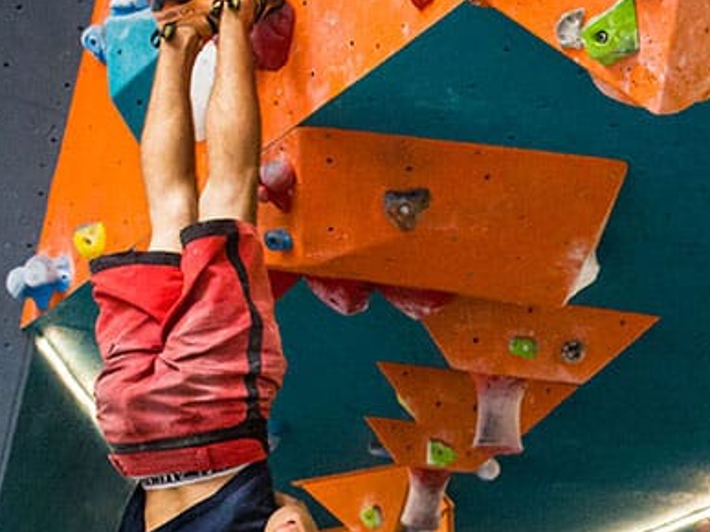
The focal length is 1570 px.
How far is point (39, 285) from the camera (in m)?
3.955
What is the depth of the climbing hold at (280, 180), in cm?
317.2
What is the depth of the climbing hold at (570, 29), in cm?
240.0
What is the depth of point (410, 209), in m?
3.186
